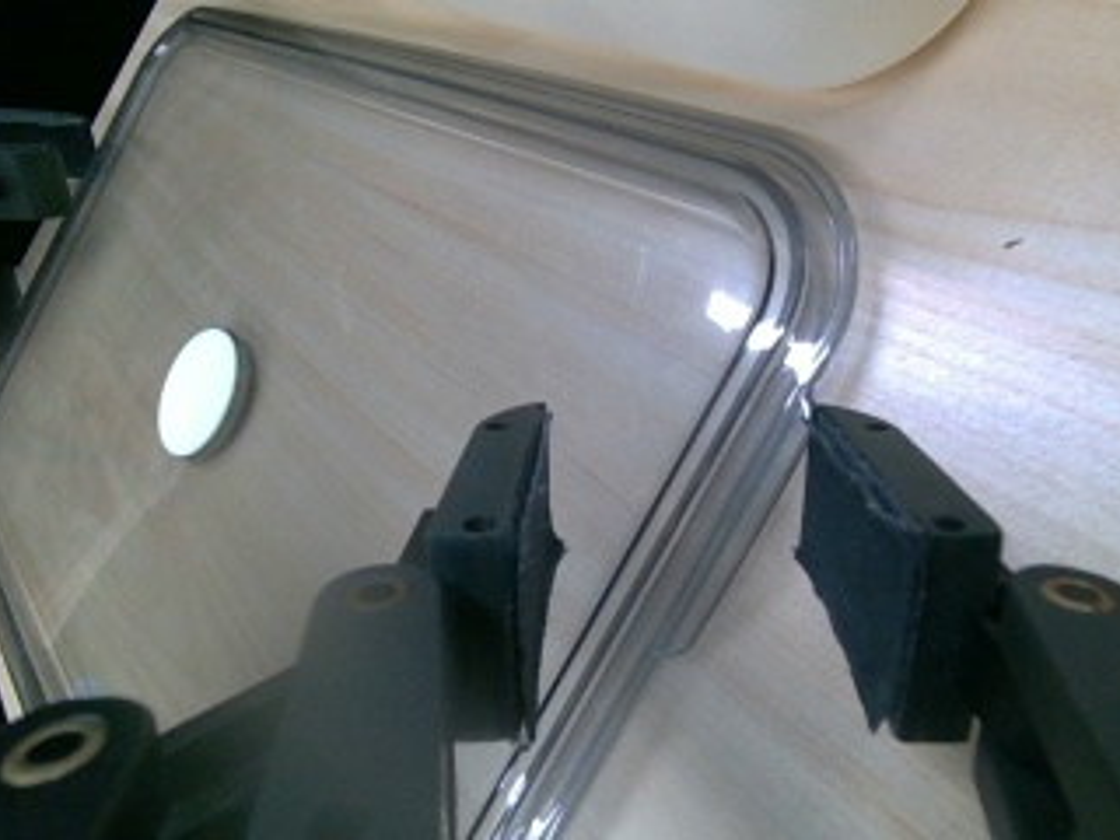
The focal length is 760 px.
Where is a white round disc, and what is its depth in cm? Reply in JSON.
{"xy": [201, 379], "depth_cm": 20.2}
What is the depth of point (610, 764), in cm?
11.8
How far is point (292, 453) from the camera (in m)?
0.181
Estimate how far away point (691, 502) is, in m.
0.121
